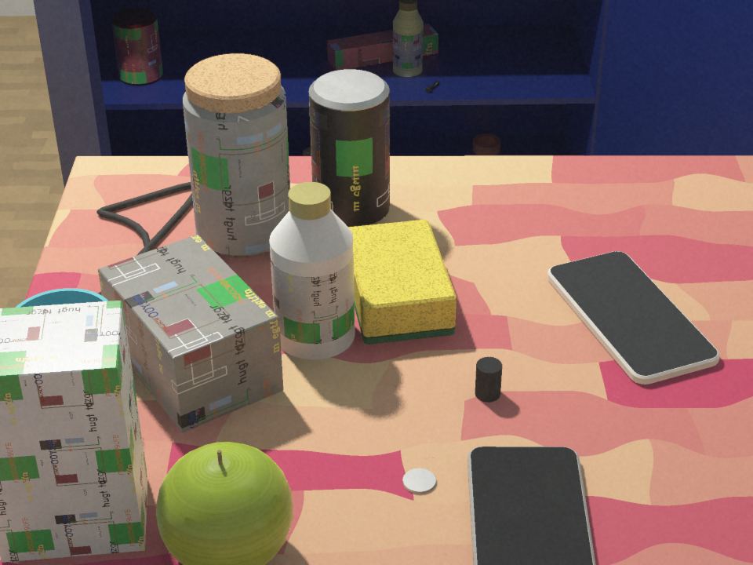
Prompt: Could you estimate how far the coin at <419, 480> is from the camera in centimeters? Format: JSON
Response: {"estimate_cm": 92}

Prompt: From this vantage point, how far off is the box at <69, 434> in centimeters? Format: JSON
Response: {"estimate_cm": 81}

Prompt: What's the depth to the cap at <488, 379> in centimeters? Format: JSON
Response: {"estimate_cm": 97}

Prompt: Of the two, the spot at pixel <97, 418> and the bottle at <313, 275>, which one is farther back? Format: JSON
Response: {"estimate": "bottle at <313, 275>"}

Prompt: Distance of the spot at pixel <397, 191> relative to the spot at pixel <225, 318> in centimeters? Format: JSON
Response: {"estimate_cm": 31}

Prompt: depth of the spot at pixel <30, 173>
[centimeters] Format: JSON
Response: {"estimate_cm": 296}

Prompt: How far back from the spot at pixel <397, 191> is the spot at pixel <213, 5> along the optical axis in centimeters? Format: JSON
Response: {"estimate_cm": 122}

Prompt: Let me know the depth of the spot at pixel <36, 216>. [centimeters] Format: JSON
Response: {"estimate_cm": 282}

